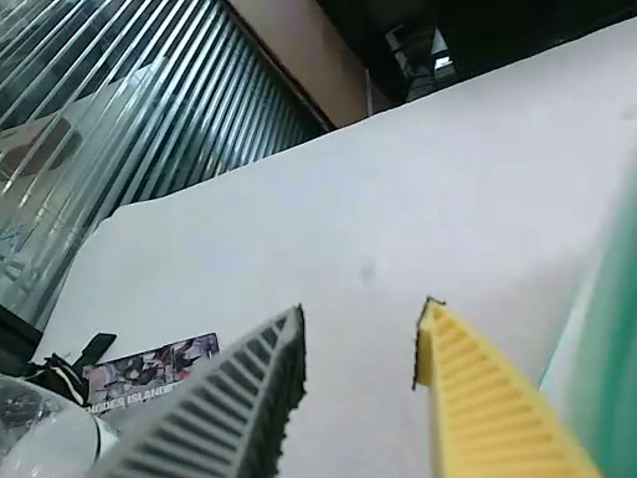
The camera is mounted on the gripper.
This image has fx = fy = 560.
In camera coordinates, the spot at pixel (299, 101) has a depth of 1121 millimeters.
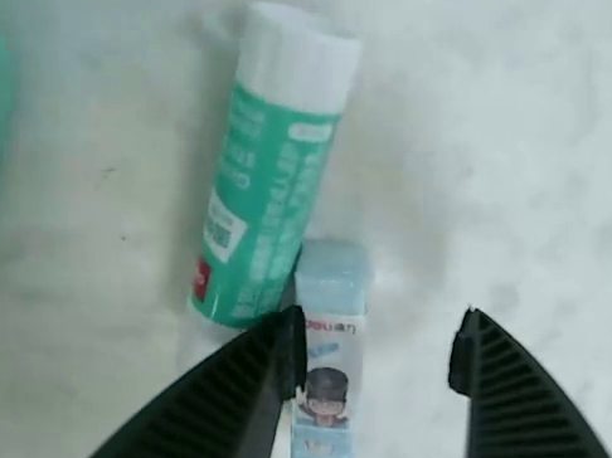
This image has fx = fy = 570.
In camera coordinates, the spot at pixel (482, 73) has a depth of 118 millimeters.
